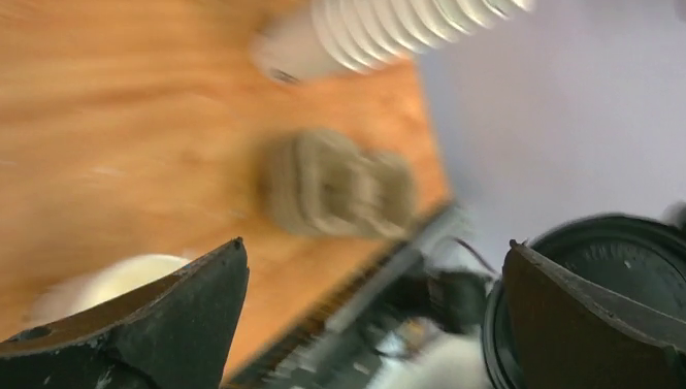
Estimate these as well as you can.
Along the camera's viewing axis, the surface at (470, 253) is 90.6 cm out.
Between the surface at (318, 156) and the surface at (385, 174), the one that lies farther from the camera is the surface at (385, 174).
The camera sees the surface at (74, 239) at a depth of 34.4 cm.
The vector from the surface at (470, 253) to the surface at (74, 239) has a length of 73.4 cm.
